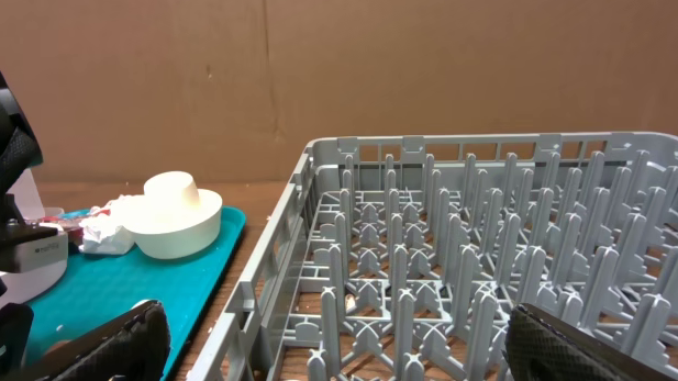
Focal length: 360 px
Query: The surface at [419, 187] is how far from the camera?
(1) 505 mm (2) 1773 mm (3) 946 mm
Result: (1)
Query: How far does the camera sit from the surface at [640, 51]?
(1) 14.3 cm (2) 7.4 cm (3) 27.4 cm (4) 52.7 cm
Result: (4)
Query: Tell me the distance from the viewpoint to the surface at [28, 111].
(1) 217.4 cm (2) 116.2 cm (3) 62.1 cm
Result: (3)
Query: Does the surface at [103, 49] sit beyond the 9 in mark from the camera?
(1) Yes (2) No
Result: (1)
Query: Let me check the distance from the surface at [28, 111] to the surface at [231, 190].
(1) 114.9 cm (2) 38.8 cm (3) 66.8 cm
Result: (2)
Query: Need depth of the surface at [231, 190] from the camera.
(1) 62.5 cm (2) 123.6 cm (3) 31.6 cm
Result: (1)
